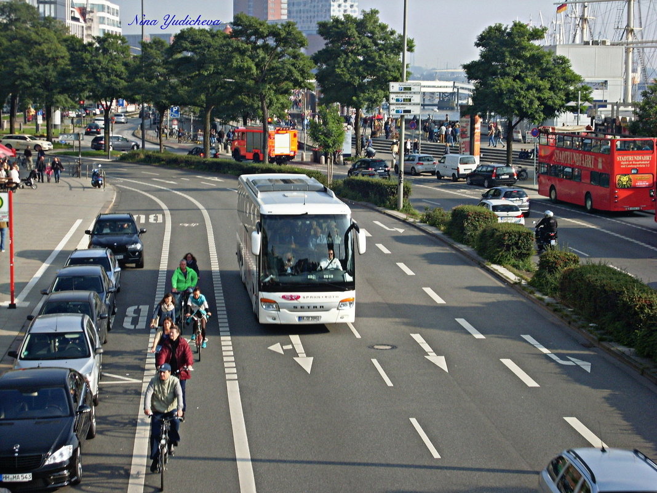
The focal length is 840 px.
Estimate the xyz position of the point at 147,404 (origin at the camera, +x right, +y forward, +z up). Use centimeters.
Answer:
(-245, 1138, -214)

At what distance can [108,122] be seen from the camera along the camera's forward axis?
74.6 meters

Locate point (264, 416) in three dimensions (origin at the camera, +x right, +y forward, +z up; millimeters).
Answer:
(-1051, 13891, -2803)

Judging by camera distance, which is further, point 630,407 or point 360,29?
point 360,29

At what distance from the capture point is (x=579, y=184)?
44.2 metres

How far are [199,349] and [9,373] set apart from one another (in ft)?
16.6

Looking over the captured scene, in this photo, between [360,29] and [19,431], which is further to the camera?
[360,29]

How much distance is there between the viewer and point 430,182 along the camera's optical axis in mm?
59188

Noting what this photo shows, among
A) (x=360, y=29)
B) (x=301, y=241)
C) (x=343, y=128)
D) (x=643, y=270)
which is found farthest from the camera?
(x=360, y=29)

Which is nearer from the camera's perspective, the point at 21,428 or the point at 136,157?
the point at 21,428

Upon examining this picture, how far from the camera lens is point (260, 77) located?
5753cm

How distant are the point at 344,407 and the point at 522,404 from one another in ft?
10.2

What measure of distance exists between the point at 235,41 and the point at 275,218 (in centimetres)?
4036

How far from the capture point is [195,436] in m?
13.0

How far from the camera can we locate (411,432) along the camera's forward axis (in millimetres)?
13102

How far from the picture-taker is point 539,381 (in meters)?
15.9

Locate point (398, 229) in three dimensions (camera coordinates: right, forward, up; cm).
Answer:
(290, 3466, 68)

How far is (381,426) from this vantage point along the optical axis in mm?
13359

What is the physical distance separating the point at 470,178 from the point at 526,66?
8671 mm

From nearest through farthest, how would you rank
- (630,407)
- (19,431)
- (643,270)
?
(19,431)
(630,407)
(643,270)

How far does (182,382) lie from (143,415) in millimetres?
1375

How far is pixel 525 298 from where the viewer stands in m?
23.0

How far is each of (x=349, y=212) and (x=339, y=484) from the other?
8.71 meters
